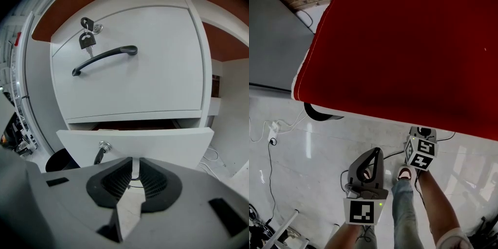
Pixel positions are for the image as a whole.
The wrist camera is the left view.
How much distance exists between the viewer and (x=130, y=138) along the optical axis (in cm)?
9.8

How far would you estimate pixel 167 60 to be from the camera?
6.0 cm

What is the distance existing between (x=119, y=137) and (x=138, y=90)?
0.070 m

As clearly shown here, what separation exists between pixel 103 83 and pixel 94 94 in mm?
26

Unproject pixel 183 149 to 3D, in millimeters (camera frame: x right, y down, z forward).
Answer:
(87, 39, 86)

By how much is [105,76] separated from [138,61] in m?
0.050

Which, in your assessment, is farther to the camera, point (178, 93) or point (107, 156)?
point (107, 156)

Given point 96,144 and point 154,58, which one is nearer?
point 154,58

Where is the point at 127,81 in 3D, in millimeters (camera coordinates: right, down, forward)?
(3, -58, 89)

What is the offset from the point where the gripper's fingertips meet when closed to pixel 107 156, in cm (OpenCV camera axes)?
(-3.8, 0.7, 1.4)

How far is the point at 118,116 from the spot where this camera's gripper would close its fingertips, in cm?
6.6

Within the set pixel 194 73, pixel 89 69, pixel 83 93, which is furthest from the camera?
pixel 83 93

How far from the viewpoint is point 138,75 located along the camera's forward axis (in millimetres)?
81

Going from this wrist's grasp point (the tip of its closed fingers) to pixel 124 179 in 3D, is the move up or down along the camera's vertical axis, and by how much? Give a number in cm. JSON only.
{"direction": "down", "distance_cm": 2.6}

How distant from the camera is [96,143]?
117 millimetres

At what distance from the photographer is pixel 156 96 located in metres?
0.087

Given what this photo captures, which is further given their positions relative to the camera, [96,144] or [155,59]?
[96,144]

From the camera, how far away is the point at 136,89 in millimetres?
91

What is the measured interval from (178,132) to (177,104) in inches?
1.53

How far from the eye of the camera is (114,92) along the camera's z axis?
0.337 feet

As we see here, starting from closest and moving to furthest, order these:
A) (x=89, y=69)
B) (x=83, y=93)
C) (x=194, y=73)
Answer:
(x=194, y=73) → (x=89, y=69) → (x=83, y=93)

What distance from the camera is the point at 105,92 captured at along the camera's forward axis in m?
0.107

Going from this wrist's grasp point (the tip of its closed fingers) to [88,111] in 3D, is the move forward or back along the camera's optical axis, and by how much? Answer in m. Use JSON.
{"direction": "forward", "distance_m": 0.027}

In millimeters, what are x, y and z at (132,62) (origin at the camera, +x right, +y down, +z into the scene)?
(7, -79, 75)

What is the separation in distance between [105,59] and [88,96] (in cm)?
6.4

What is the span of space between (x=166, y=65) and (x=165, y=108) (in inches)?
2.20

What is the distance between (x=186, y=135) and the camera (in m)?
0.076
